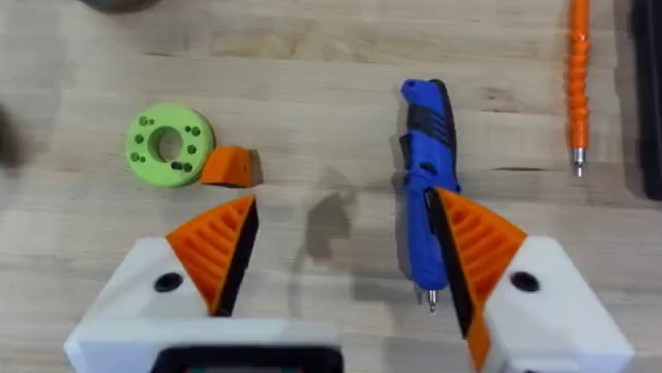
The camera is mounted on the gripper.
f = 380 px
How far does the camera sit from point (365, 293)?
It's roughly 0.393 metres from the lens.
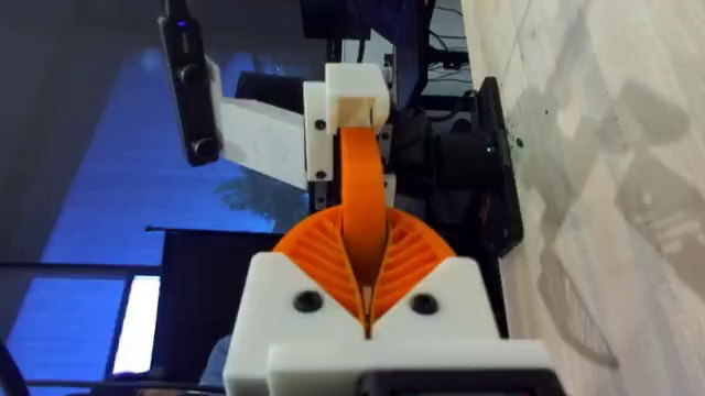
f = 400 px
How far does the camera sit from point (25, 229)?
It's roughly 2.402 metres from the lens.
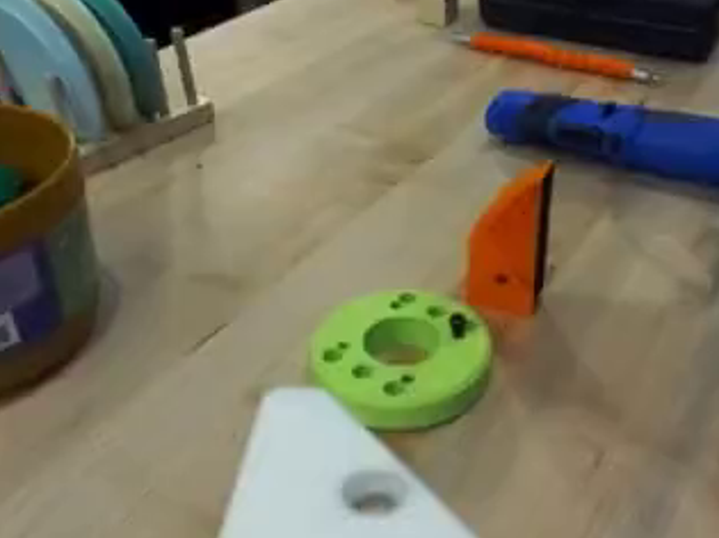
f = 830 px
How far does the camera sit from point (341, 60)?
It's roughly 0.784 metres from the lens.
